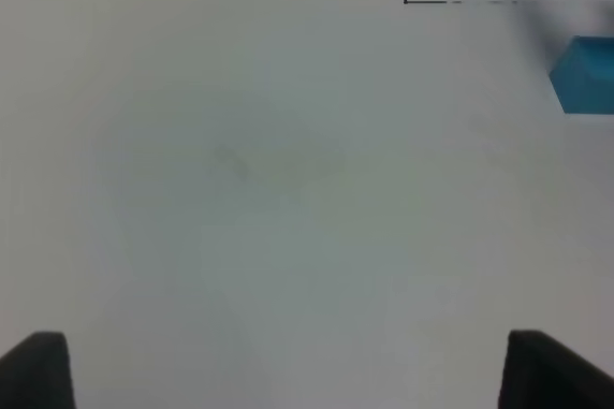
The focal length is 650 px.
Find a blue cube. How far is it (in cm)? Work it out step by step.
Pixel: (584, 75)
Edges: (581, 37), (581, 114)
Span in pixels = 114 − 37 = 77 px
True span ≈ 5.4 cm
Distance = focal length × true span ÷ span in pixels = 650 × 5.4 ÷ 77 = 45.6 cm
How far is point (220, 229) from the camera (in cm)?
38.5
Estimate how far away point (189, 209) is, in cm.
39.1
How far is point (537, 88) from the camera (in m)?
0.484
